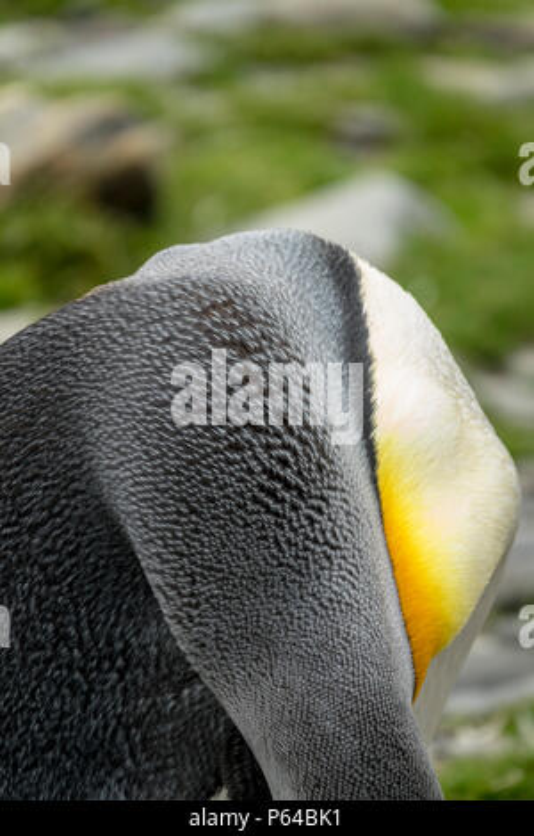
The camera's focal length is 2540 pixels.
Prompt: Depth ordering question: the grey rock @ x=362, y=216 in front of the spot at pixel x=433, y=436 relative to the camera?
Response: No.

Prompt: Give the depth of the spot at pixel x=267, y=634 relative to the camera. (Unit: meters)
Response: The distance from the camera to the spot at pixel x=267, y=634 is 1.24 meters.

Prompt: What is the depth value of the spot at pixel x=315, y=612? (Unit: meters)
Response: The spot at pixel x=315, y=612 appears at a camera distance of 1.24 meters.

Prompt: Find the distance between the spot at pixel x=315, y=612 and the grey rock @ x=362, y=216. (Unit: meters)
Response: The spot at pixel x=315, y=612 and the grey rock @ x=362, y=216 sit about 2.32 meters from each other.

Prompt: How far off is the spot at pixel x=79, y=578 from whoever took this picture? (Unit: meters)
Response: The range from the camera to the spot at pixel x=79, y=578 is 1.34 meters.

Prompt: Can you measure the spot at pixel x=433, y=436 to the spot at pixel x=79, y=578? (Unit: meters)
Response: From the spot at pixel x=433, y=436 to the spot at pixel x=79, y=578 it is 0.21 meters.

